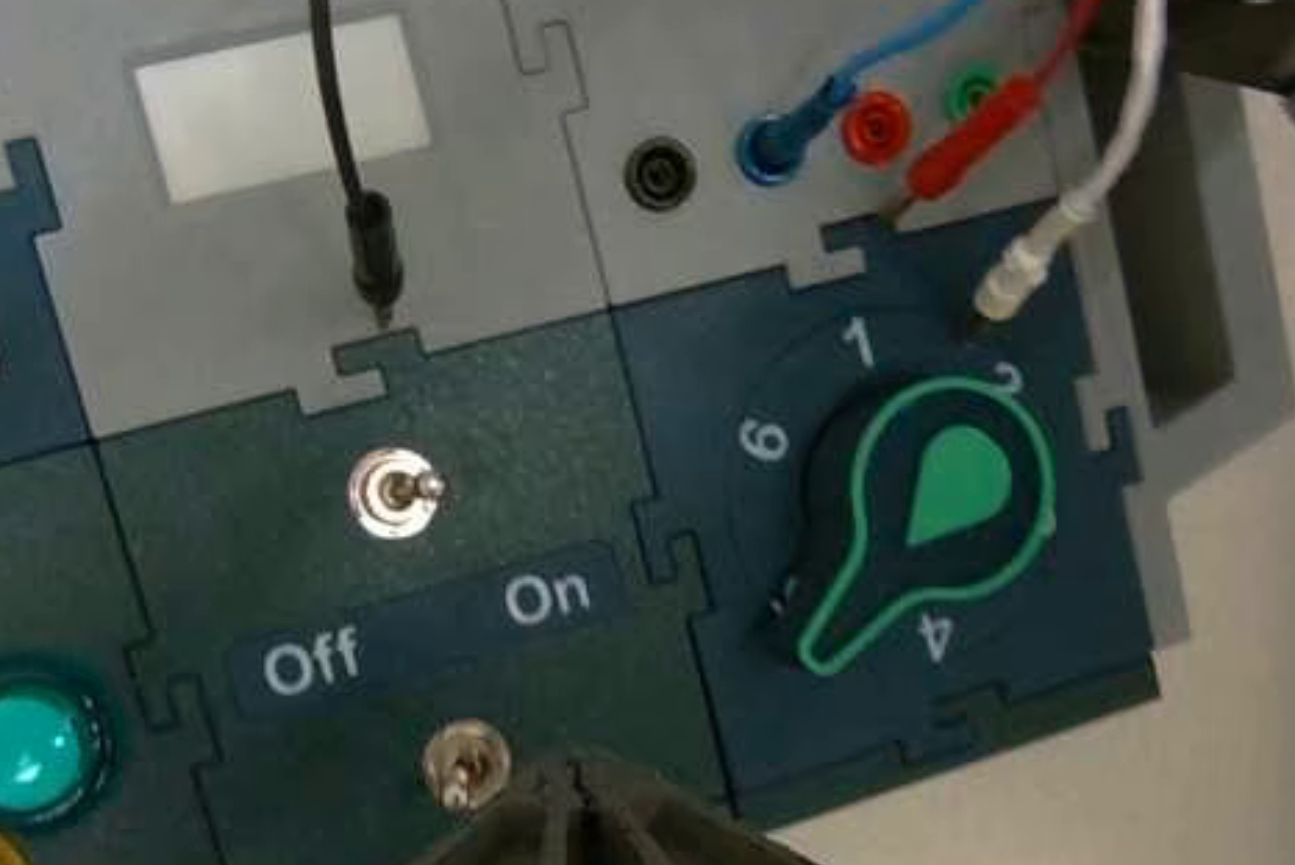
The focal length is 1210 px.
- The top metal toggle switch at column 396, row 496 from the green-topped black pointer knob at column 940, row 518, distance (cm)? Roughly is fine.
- About 10 cm apart.
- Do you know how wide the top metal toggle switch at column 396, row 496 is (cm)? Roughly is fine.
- I'd say 2 cm.
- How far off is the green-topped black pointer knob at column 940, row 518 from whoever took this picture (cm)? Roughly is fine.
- The camera is 23 cm from the green-topped black pointer knob at column 940, row 518.
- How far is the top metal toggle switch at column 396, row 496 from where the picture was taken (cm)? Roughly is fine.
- Roughly 23 cm.
